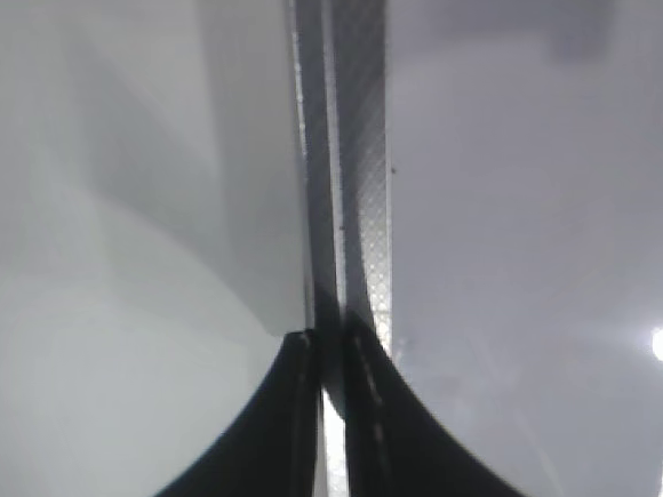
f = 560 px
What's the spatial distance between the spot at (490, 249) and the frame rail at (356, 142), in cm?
4.6 cm.
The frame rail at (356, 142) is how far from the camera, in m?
0.122 m.
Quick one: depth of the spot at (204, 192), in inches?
5.1 in.
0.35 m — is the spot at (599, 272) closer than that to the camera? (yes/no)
Yes.
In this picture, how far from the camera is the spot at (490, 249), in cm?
14.1 cm.
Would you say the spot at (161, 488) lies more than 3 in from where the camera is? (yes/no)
Yes.
